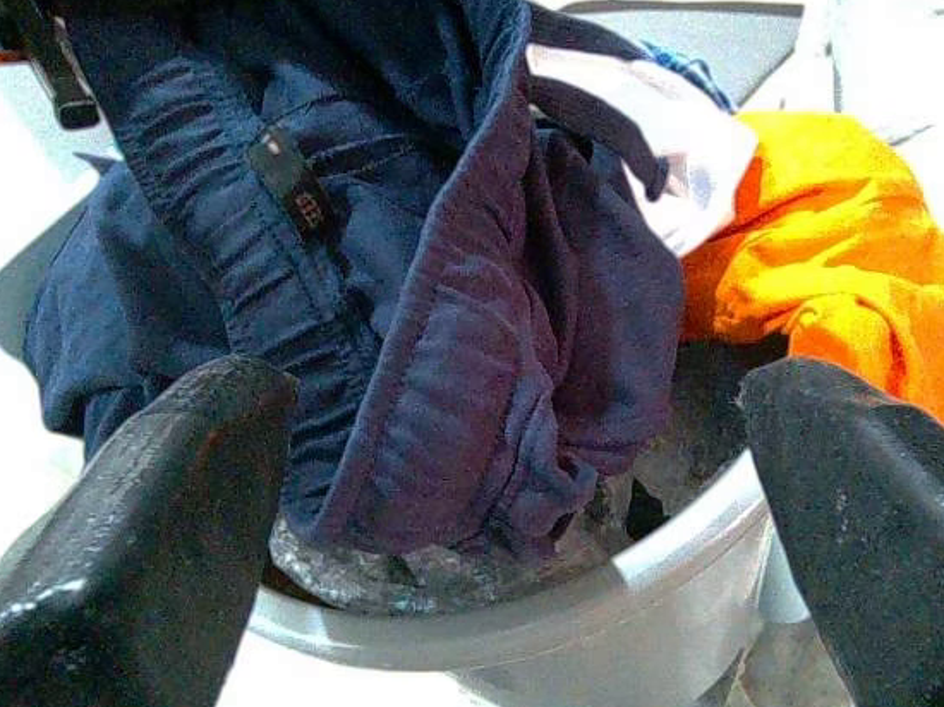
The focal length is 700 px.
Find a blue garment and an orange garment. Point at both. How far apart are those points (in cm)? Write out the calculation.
Blue garment: at (474, 316), depth ≈ 16.6 cm
Orange garment: at (833, 256), depth ≈ 24.4 cm
Difference in the image plane ≈ 12.5 cm
Depth difference = 24.4 - 16.6 = 7.8 cm
Distance = sqrt(difference in the image plane^2 + depth difference^2) = sqrt(12.5^2 + 7.8^2) = 14.7 cm
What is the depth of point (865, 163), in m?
0.26
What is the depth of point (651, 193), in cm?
23.4
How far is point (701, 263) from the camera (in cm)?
26.5
